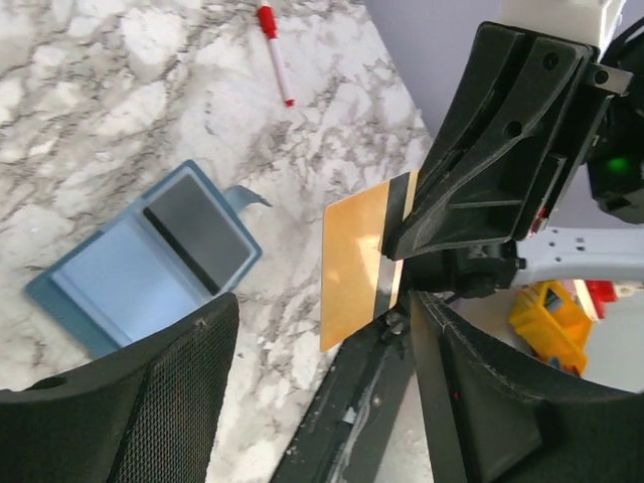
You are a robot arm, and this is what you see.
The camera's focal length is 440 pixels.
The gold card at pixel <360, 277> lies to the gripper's right.
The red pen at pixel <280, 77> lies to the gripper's left.
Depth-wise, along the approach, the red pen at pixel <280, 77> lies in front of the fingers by 0.354 m.
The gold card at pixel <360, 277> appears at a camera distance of 0.199 m.
